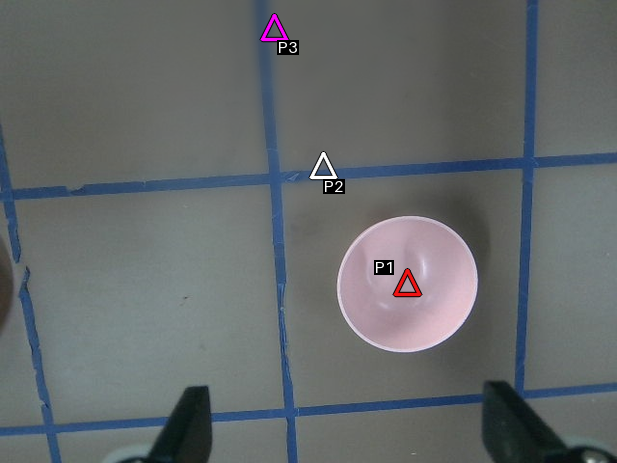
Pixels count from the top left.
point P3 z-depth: 0.381 metres
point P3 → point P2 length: 0.124 metres
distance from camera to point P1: 0.424 metres
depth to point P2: 0.406 metres
